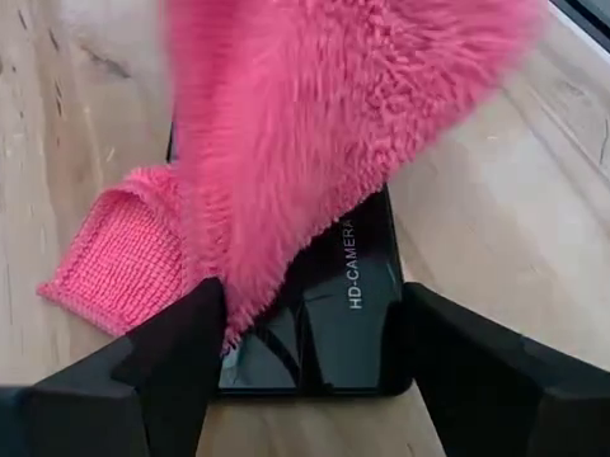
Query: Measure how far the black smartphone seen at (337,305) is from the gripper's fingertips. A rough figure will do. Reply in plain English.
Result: I'd put it at 6 mm.
